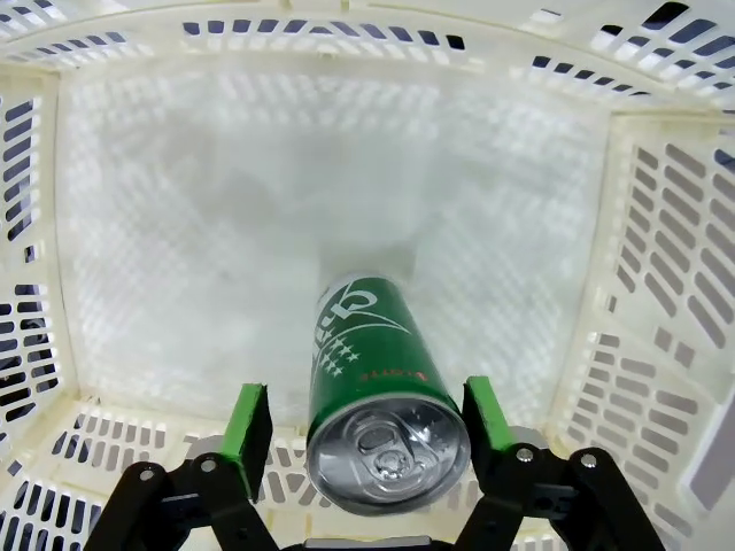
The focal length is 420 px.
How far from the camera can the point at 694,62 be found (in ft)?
0.302

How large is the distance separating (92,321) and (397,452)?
23.6 centimetres

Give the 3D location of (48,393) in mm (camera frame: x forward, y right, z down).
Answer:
(222, -220, 76)

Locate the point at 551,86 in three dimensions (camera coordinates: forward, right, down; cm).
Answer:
(19.4, 10.1, -10.7)

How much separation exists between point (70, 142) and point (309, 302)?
18.7cm

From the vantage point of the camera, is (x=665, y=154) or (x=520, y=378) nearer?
(x=665, y=154)

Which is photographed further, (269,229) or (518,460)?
(269,229)

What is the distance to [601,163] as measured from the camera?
22.2cm

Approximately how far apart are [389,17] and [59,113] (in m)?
0.216

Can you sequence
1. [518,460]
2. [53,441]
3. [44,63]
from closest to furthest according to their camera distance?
[518,460], [44,63], [53,441]

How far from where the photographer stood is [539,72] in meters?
0.173

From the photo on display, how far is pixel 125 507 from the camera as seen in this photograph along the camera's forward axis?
0.074 meters

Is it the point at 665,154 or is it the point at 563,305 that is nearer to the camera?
the point at 665,154

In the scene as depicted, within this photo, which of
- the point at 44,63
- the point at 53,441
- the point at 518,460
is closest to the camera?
the point at 518,460

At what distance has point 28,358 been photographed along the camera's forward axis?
202 millimetres

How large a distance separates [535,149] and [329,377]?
17.7cm

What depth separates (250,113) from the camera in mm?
208

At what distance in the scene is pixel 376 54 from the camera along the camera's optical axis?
0.191 meters

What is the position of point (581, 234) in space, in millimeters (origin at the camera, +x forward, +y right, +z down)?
(236, 135, -30)

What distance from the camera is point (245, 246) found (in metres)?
0.232

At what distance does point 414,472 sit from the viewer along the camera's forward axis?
0.387 ft

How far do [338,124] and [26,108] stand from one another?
0.192 m

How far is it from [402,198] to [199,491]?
0.182 metres
